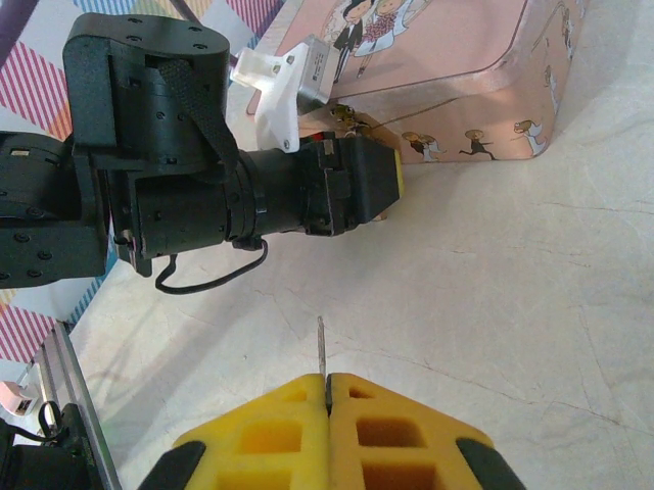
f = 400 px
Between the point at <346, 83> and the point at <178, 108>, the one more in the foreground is the point at <178, 108>.
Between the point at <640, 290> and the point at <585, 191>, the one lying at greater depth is the point at <585, 191>.
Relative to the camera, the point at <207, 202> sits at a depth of 22.2 cm.
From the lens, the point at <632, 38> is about 26.4 cm away.
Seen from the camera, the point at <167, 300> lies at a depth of 48.1 cm.
